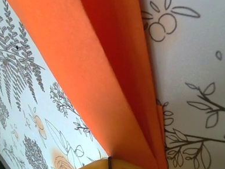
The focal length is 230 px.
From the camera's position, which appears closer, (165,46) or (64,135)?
(165,46)

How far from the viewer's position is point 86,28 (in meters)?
0.06

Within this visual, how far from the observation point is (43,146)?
0.539 feet

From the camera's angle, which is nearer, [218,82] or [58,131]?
[218,82]

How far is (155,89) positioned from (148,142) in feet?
0.06

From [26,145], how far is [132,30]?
177mm

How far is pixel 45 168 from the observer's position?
178mm

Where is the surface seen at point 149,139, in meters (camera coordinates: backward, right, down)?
(-0.070, 0.011, 0.017)

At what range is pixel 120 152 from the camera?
0.277ft

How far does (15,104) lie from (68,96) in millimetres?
107

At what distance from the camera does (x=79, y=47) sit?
0.227 feet

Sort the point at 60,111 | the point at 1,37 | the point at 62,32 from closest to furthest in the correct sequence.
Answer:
the point at 62,32, the point at 60,111, the point at 1,37

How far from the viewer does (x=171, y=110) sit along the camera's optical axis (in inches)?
2.48

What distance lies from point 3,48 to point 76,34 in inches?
4.41

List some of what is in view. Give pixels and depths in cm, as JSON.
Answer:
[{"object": "paper", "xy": [95, 37], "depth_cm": 6.2}]

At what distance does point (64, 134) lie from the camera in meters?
0.13

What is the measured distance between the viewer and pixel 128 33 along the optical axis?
61 mm

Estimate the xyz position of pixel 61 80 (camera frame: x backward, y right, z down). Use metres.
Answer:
(-0.092, -0.021, -0.001)
